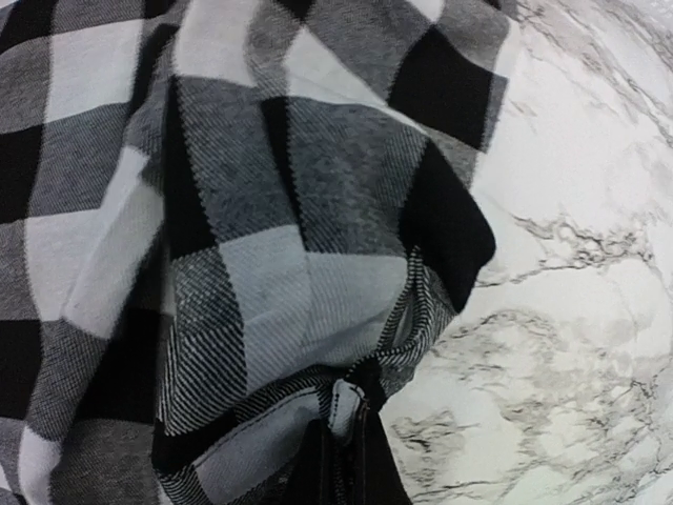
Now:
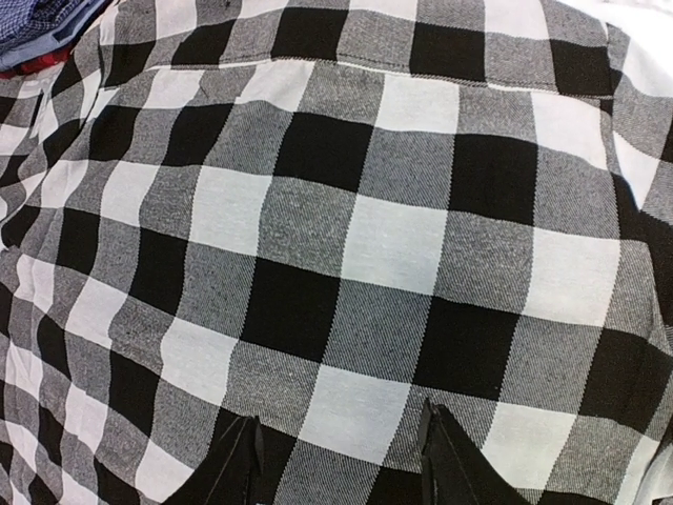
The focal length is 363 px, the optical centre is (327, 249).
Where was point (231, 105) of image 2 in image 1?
out of view
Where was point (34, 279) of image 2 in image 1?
out of view
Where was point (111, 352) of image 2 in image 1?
out of view
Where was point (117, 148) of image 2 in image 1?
out of view
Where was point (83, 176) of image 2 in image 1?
out of view
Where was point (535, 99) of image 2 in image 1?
out of view
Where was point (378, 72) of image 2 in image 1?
out of view
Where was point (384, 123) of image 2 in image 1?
out of view
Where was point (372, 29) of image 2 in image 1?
out of view
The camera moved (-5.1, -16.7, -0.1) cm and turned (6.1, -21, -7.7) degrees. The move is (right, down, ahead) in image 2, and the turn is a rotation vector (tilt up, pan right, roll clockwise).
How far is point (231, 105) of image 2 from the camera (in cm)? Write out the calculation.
Match in image 1: out of view, so can't triangulate
Depth ≈ 18.3 cm
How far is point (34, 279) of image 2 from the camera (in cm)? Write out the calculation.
Match in image 1: out of view, so can't triangulate
Depth ≈ 21.7 cm
